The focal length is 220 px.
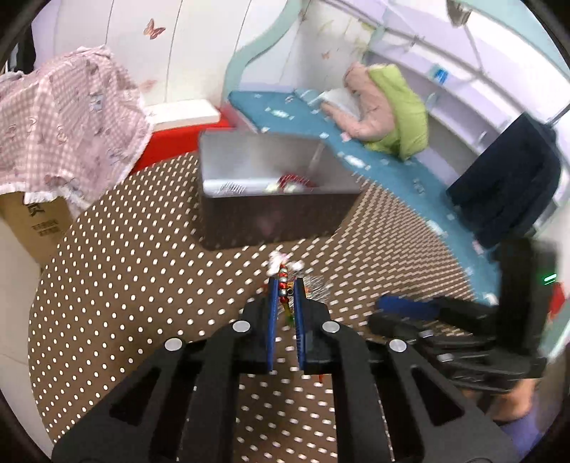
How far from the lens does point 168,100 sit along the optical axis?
102.8 centimetres

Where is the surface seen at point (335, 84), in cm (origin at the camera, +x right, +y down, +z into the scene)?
(43.2, -123.4, 153.5)

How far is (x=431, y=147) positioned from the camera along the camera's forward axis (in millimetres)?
1280

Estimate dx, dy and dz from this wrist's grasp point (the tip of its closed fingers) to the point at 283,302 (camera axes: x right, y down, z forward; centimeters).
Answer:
(-0.1, 1.4, 1.0)

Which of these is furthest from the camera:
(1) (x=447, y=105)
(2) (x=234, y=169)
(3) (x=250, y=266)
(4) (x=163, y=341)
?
(1) (x=447, y=105)

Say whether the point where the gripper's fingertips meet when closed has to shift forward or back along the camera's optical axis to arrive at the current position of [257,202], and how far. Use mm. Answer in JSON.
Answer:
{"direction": "forward", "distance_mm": 27}

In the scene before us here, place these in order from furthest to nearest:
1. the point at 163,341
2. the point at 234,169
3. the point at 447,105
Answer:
the point at 447,105 > the point at 234,169 > the point at 163,341

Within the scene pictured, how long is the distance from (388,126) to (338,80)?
834 mm

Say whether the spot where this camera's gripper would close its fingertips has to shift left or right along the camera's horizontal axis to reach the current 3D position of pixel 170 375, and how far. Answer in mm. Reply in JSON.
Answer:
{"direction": "left", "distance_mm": 35}

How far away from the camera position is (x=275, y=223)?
0.613ft

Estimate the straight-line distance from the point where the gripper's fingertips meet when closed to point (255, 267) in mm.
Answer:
65

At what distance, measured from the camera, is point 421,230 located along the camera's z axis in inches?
11.98

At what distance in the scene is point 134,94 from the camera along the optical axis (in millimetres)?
705

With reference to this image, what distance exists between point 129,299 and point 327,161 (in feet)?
0.794

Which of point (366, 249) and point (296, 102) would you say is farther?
point (296, 102)

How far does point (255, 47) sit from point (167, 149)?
0.833 m

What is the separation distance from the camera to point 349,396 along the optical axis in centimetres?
4.4

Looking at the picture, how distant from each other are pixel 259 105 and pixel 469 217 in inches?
55.64

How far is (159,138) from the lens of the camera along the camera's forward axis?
2.892 feet

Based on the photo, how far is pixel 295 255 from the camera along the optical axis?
0.210m

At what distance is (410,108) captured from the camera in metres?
1.004

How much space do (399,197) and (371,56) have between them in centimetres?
142.4

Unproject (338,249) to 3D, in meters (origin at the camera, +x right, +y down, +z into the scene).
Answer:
(0.057, 0.021, 0.231)

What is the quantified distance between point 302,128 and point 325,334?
116.2 cm

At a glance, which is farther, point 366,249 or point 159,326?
point 366,249

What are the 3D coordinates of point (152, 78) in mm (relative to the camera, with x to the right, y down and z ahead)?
(-756, -862, 853)

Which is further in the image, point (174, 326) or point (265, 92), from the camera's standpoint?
point (265, 92)
